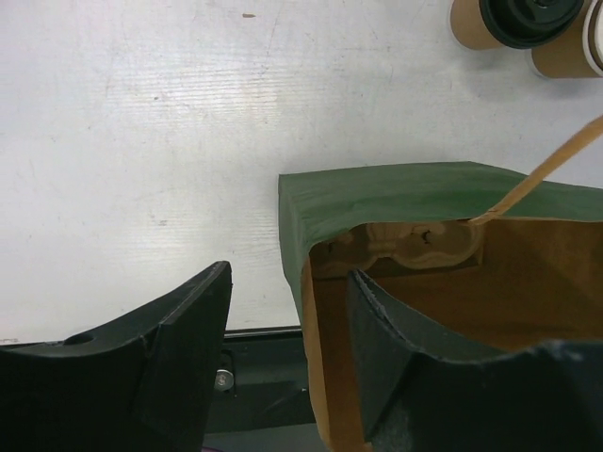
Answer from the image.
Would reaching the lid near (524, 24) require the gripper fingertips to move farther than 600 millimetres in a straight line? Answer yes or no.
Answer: No
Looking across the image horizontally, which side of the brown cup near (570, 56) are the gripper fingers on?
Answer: Left
